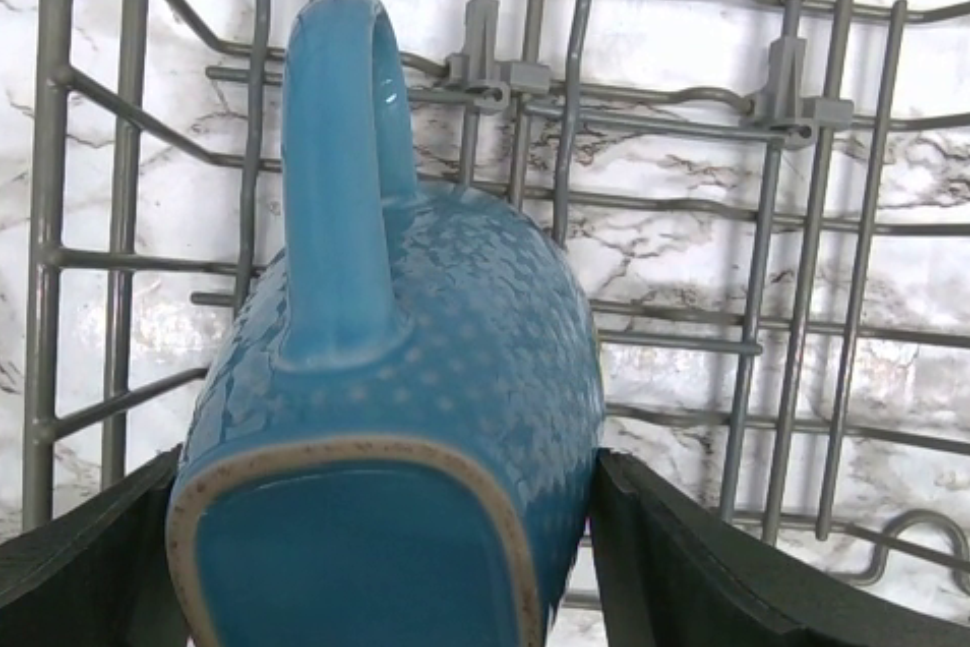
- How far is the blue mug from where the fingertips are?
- 54 mm
